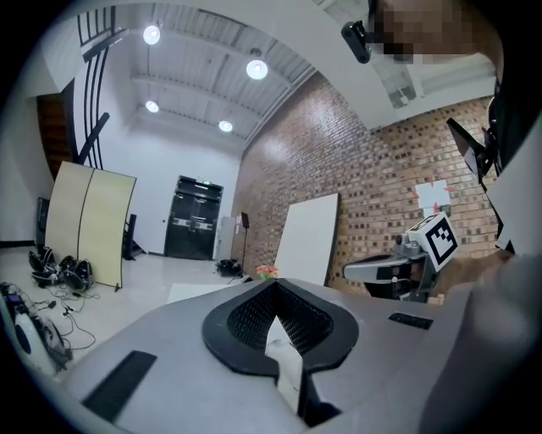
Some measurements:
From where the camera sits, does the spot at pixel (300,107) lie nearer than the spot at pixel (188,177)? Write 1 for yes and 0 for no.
1
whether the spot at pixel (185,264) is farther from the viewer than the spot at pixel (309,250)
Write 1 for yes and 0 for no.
1
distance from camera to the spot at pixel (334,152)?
About 164 cm
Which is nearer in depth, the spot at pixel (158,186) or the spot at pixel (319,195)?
The spot at pixel (319,195)
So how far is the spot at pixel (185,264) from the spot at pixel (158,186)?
About 315 cm
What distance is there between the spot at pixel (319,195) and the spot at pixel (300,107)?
About 253 cm
